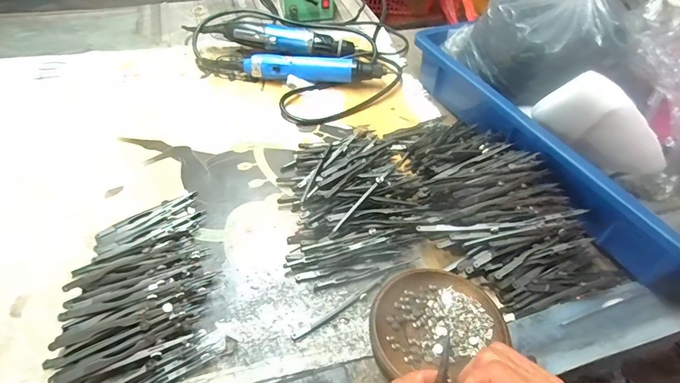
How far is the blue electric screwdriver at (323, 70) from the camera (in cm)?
59.7
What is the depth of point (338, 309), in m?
0.37
